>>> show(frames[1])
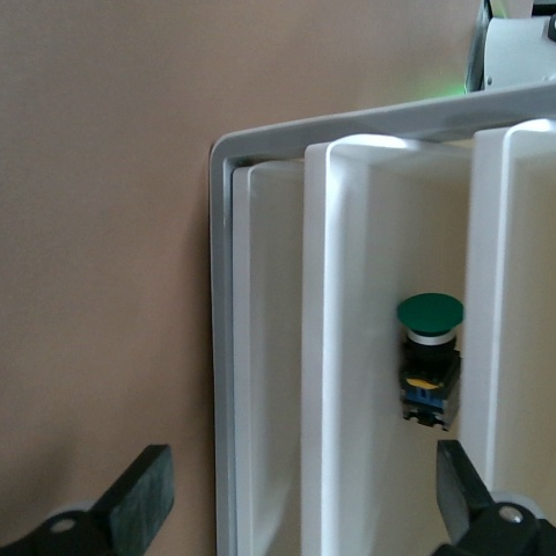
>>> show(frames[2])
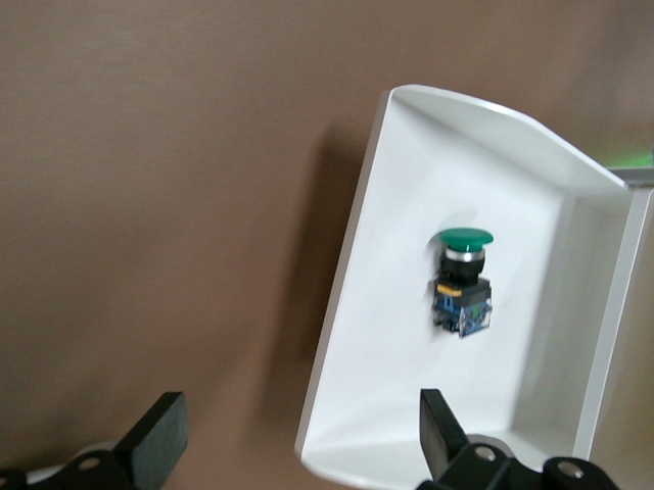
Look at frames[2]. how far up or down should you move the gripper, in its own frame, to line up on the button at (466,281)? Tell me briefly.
About 2.6 centimetres up.

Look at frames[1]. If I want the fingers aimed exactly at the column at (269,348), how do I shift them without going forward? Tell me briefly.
It needs 2.7 centimetres left and 1.7 centimetres up.

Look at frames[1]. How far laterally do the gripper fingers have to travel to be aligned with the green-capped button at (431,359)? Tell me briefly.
6.6 centimetres right, approximately.

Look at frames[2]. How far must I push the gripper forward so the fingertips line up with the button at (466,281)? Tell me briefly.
14.0 centimetres ahead.

